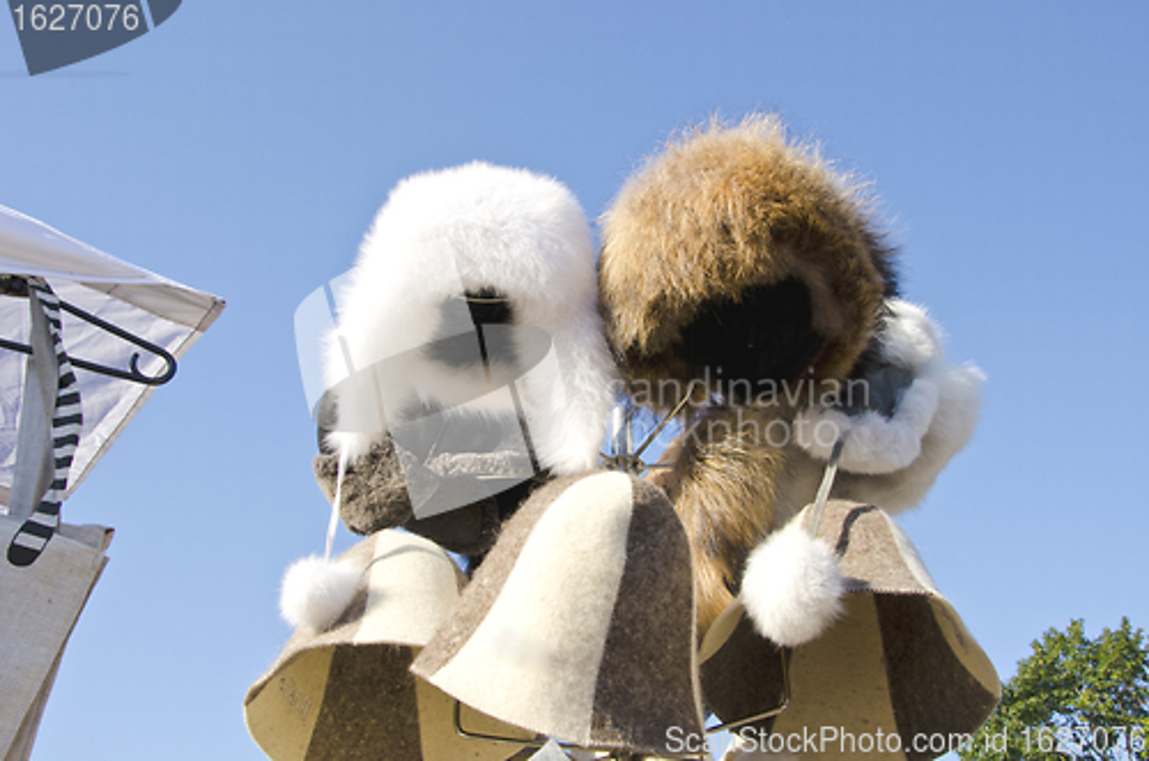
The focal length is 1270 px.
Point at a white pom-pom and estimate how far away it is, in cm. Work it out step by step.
Position in the image: (793, 587)
Edge pixels: (789, 644), (798, 520)
Apparent size = √((798 - 789)² + (644 - 520)²) = 124 px
Actual size ≈ 9.9 cm
Distance = focal length × actual size / apparent size = 1270 × 9.9 / 124 = 101.4 cm
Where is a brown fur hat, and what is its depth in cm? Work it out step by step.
Position in the image: (741, 263)
Edge pixels: (600, 274), (888, 251)
Apparent size = √((888 - 600)² + (274 - 251)²) = 289 px
Actual size ≈ 24.7 cm
Distance = focal length × actual size / apparent size = 1270 × 24.7 / 289 = 108.5 cm
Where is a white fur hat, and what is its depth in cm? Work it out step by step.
Position in the image: (467, 263)
Edge pixels: (361, 247), (612, 378)
Apparent size = √((612 - 361)² + (378 - 247)²) = 283 px
Actual size ≈ 25.5 cm
Distance = focal length × actual size / apparent size = 1270 × 25.5 / 283 = 114.4 cm
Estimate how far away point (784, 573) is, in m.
1.01
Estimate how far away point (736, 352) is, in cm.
112.9
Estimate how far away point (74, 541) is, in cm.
92.8
